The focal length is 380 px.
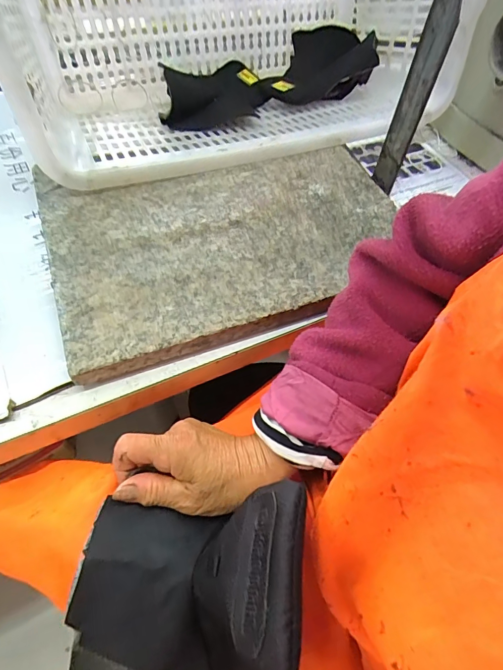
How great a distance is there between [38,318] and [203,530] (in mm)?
250

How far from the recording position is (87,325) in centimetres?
33.9

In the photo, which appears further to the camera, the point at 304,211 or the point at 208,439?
the point at 304,211

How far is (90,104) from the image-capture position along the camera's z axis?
0.576 metres

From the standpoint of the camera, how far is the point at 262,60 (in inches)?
25.15

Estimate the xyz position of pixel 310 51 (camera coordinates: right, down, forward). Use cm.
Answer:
(10.0, -48.0, 64.0)

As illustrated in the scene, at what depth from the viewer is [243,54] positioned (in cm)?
62.7

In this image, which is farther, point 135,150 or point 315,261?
point 135,150

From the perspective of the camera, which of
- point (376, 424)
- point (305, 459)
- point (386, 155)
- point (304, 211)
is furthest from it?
point (386, 155)

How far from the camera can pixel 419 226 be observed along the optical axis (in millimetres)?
268

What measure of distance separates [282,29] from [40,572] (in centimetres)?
78.9

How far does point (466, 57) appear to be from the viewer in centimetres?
52.8

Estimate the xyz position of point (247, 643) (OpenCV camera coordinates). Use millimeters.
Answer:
(-2, 148, 181)

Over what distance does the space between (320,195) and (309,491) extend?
0.340m

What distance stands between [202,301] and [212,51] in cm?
49.8

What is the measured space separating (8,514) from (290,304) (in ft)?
0.982

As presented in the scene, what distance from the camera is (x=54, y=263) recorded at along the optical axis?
372mm

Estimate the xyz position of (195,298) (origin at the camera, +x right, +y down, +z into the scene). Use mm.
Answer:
(-54, -36, 367)

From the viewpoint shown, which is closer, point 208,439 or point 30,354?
point 208,439

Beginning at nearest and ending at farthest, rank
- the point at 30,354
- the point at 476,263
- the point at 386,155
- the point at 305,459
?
the point at 476,263 < the point at 305,459 < the point at 30,354 < the point at 386,155

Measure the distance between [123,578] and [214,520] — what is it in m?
0.068

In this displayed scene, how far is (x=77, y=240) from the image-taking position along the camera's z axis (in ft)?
1.292

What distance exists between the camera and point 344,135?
1.714ft
